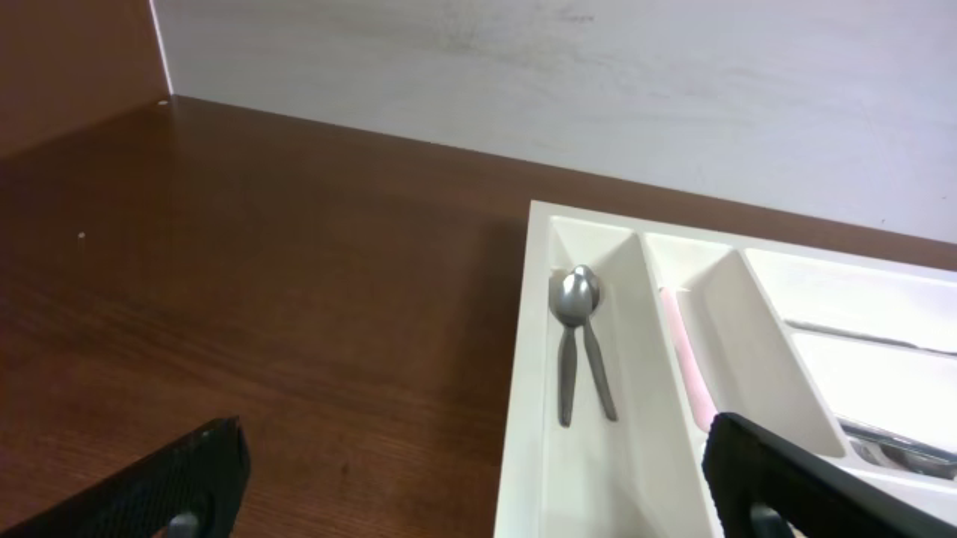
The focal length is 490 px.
[request] What side-to-side motion aligns the claw with the metal utensil at (x=592, y=350)?
1: left: 0.081 m
2: right: 0.081 m
[reply] 2
[request] What side-to-side motion aligns the claw with the spoon at (x=570, y=304)?
1: left: 0.069 m
2: right: 0.069 m
[reply] 2
[request] Along the approach direction, how far is the spoon at (x=570, y=304) past the fingertips?
1: 0.255 m
2: 0.163 m
[reply] 1
[request] distance from camera to the metal utensil at (x=592, y=350)?
1: 1.047 m
2: 0.202 m
3: 0.349 m
4: 0.605 m
[reply] 3
